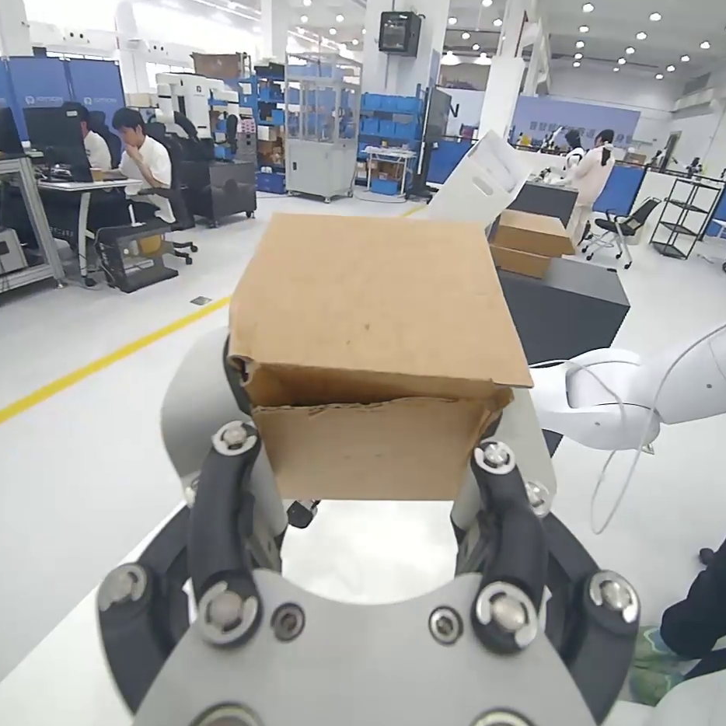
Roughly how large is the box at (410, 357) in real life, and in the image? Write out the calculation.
Actual size ≈ 7.9 cm
Opposite edges: (230, 356), (524, 358)
Apparent size = √((524 - 230)² + (358 - 356)²) = 294 px
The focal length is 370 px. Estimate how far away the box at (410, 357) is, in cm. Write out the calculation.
Distance from the camera = focal length · actual size / apparent size = 370 · 7.9 / 294 = 9.9 cm
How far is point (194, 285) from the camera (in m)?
3.033
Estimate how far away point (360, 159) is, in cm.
709.6
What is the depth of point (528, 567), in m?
0.068
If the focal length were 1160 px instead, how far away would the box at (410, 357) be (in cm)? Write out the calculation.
Distance from the camera = focal length · actual size / apparent size = 1160 · 7.9 / 294 = 31.2 cm
